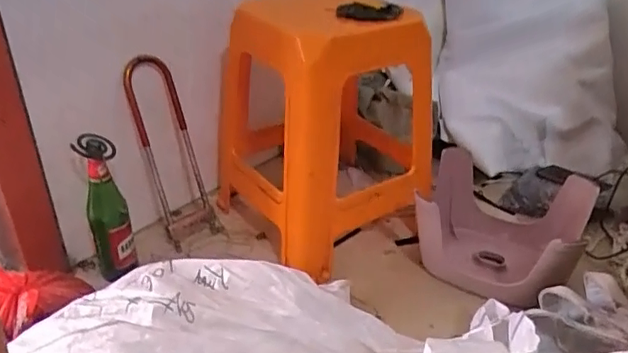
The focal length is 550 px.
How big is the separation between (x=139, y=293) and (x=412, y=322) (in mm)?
526

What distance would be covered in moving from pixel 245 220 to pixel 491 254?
480mm

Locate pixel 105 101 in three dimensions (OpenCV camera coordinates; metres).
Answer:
(-0.358, -0.128, 0.949)

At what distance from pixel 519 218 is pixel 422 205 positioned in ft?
1.149

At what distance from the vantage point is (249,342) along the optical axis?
2.308 feet

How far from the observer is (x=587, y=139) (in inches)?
54.12

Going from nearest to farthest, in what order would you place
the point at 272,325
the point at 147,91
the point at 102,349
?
the point at 102,349, the point at 272,325, the point at 147,91

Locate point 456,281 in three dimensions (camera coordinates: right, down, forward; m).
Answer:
(0.268, 0.197, 1.036)

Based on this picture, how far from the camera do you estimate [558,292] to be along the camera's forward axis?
85.5 centimetres

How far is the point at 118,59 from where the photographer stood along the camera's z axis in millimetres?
915

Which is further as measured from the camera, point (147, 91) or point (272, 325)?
point (147, 91)

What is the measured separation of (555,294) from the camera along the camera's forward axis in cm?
86.3

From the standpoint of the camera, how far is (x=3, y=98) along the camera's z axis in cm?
83.6

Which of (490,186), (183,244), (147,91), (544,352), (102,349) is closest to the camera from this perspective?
(102,349)

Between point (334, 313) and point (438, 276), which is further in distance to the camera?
point (438, 276)

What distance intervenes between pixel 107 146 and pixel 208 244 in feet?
1.028

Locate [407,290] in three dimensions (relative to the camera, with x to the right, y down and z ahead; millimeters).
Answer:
(179, 218, 1052)

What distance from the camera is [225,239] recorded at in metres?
1.097

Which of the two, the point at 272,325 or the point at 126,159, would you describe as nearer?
the point at 272,325

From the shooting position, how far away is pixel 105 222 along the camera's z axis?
3.092ft

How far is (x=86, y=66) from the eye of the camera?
3.022 feet

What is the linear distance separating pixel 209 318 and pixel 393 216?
1.674ft

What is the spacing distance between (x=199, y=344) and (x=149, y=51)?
1.810 ft
